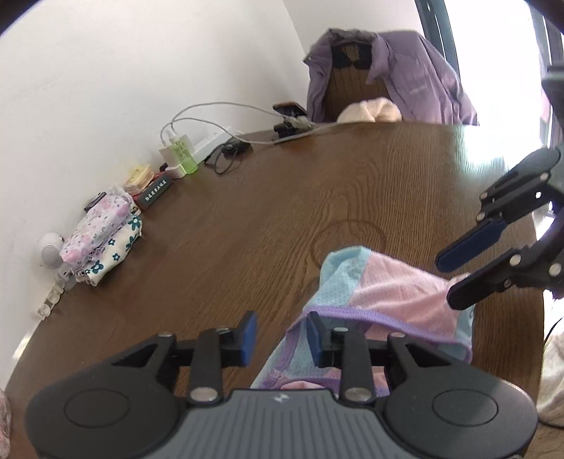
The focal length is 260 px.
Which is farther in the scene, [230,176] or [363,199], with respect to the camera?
[230,176]

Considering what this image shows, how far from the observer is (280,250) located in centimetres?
28.4

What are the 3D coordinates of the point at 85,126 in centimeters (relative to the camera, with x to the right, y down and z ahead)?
(-47.4, -31.1, 44.1)

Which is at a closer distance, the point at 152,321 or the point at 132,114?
the point at 152,321

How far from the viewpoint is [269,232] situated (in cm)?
31.2

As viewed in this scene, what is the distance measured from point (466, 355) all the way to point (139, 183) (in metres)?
0.663

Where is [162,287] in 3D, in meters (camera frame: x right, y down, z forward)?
(-0.156, 0.041, 0.314)

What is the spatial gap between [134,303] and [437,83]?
0.927m

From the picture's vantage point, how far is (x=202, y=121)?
710mm

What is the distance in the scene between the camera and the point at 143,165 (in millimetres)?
574

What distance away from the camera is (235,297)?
0.259 metres

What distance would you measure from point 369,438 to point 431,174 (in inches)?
13.07

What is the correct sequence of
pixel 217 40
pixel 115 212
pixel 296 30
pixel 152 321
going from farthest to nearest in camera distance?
pixel 296 30 > pixel 217 40 > pixel 115 212 > pixel 152 321

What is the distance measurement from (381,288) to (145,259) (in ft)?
1.158

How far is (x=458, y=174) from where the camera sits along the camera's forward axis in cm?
26.9

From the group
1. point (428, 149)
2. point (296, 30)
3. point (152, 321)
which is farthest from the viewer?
point (296, 30)

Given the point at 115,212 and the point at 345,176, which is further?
the point at 115,212

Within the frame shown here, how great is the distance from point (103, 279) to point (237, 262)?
0.957ft

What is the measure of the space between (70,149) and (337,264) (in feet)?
2.100

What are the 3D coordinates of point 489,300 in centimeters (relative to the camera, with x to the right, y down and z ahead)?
(16.7, 3.6, 16.1)

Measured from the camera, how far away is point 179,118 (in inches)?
25.37

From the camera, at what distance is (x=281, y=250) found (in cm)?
28.4

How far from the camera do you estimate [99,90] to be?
43.5 centimetres
